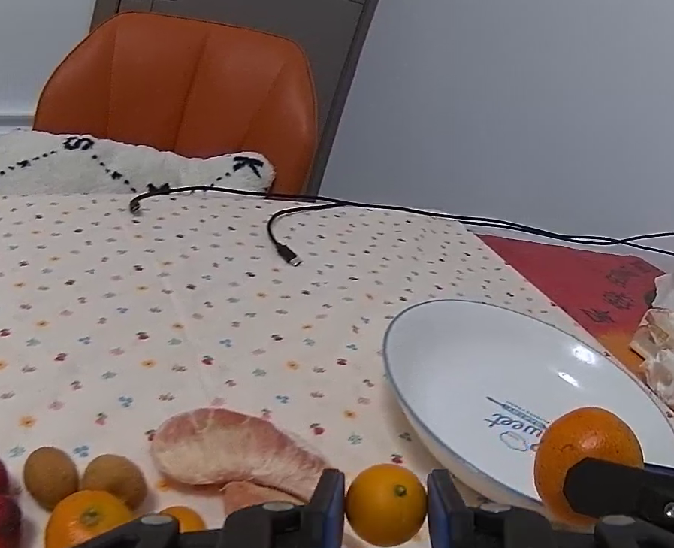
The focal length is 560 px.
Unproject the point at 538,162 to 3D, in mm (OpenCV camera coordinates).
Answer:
(429, -251, 1149)

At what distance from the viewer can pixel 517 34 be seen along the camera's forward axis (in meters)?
1.199

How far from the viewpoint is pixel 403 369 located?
31.4 centimetres

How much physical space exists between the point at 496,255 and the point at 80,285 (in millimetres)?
438

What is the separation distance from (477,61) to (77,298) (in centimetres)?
123.5

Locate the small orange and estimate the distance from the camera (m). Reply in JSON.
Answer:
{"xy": [385, 504], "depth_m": 0.141}

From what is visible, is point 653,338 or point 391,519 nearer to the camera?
point 391,519

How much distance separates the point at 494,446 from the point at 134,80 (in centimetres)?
81.3

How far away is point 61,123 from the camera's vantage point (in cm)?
79.4

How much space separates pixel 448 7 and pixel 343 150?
610 millimetres

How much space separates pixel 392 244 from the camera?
0.553m

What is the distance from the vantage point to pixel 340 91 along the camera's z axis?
183.2 cm

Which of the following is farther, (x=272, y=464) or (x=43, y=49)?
(x=43, y=49)

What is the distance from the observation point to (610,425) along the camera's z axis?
16.5cm

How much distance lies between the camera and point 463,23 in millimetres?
1357

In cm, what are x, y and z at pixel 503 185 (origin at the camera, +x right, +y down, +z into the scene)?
(37.7, -21.0, 124.0)

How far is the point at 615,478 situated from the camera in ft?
0.425

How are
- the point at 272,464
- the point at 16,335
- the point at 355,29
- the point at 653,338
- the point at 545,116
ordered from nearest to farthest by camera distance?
1. the point at 272,464
2. the point at 16,335
3. the point at 653,338
4. the point at 545,116
5. the point at 355,29
